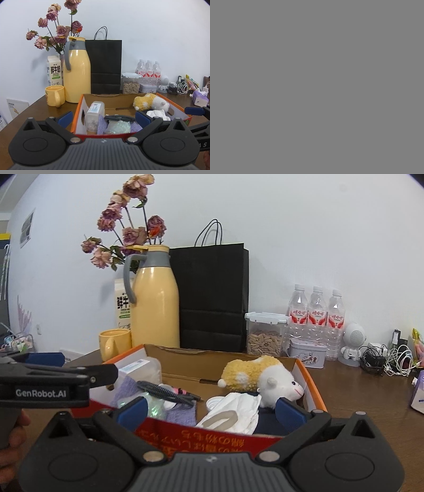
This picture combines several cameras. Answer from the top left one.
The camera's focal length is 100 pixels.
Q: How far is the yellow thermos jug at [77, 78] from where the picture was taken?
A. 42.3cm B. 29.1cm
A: A
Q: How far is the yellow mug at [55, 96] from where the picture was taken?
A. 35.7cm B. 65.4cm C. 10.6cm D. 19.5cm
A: A
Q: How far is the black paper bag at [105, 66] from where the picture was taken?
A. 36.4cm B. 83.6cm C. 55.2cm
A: C
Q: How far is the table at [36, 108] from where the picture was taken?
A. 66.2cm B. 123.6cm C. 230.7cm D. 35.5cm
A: D
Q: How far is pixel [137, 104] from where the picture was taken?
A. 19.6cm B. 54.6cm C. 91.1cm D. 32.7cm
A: D
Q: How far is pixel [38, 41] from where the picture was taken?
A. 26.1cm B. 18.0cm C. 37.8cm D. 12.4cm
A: C
